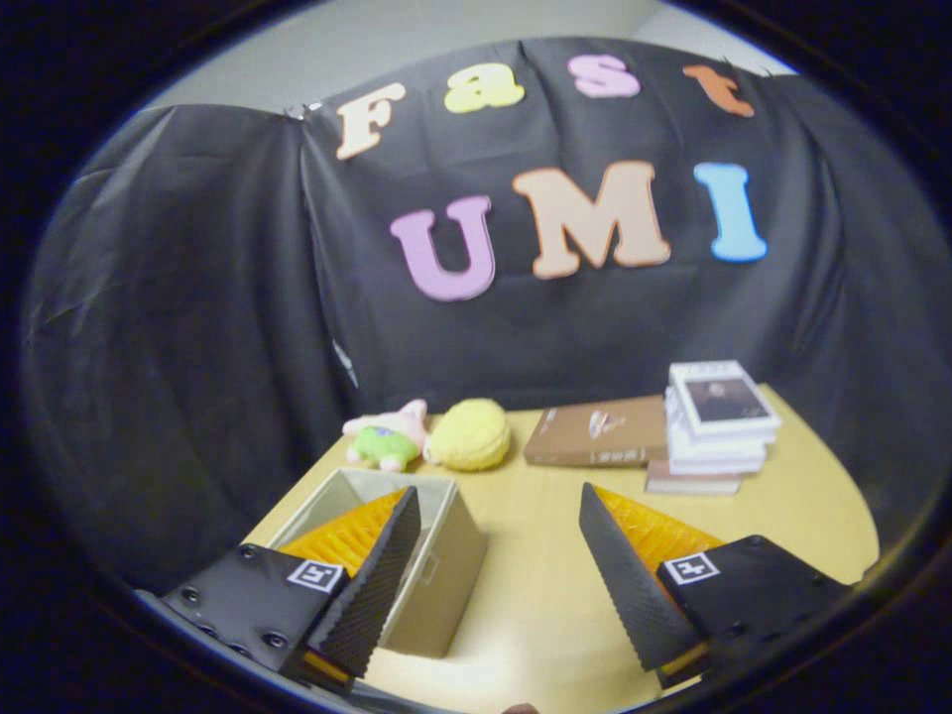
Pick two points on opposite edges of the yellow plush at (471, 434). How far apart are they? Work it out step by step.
Physical span ≈ 15.9 cm
Edge pixels: (429, 434), (510, 434)
Span in the image = 510 - 429 = 81 px
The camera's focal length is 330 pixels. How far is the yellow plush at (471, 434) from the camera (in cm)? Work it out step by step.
Distance from the camera = focal length * physical span / span in the image = 330 * 15.9 / 81 = 64.8 cm
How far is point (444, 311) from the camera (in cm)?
98.0
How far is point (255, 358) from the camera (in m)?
0.732
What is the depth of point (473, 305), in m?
0.953
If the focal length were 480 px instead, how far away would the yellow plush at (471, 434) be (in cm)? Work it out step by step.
Distance from the camera = focal length * physical span / span in the image = 480 * 15.9 / 81 = 94.2 cm
